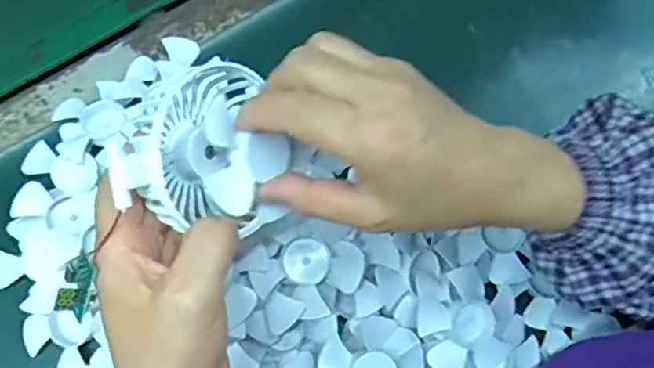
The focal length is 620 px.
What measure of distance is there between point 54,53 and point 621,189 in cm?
41.2

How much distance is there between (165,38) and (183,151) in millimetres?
192

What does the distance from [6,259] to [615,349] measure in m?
0.397

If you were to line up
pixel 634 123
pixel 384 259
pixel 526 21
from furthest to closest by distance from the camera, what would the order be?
pixel 526 21 > pixel 384 259 > pixel 634 123

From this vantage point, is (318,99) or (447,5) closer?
(318,99)

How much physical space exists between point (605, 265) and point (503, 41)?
0.719 ft

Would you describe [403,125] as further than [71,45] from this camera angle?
No

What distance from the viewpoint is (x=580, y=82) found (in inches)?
19.54

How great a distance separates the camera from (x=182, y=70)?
1.498ft

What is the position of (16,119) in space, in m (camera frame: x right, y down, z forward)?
(-0.232, -0.048, 0.462)

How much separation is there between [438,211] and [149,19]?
0.316m

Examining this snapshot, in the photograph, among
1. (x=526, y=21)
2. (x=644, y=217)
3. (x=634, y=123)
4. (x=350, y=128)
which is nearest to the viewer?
(x=350, y=128)

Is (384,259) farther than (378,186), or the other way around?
(384,259)

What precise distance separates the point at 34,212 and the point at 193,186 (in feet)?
0.557

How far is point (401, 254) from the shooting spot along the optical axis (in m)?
0.398

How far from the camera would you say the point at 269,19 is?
19.01 inches

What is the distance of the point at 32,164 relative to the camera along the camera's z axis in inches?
17.32

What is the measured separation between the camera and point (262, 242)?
39.0cm

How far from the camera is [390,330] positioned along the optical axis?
408 millimetres

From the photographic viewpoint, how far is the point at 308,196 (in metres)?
0.304

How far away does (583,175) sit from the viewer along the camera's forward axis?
323mm

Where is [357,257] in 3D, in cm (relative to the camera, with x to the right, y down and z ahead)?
(1.9, 4.6, 39.2)

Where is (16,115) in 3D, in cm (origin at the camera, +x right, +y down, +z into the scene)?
(-23.2, -5.1, 46.3)
